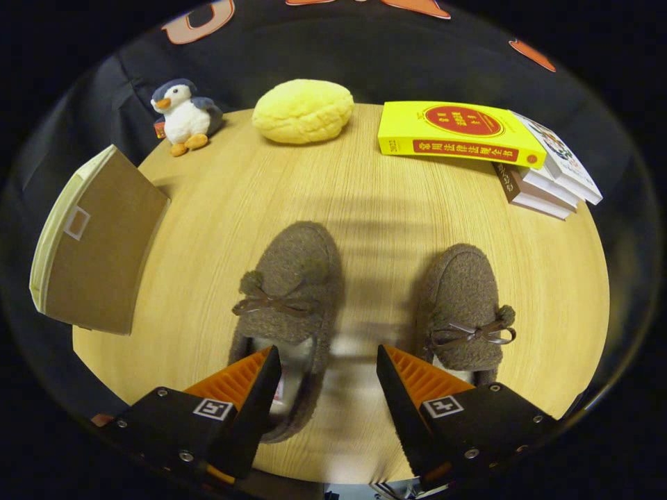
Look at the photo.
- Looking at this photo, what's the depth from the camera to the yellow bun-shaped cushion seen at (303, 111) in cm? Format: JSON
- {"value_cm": 27.1}
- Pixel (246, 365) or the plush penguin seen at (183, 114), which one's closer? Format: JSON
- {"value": "pixel (246, 365)"}
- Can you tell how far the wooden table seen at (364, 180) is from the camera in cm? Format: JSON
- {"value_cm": 30.3}
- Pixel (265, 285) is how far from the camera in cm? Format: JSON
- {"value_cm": 17.4}
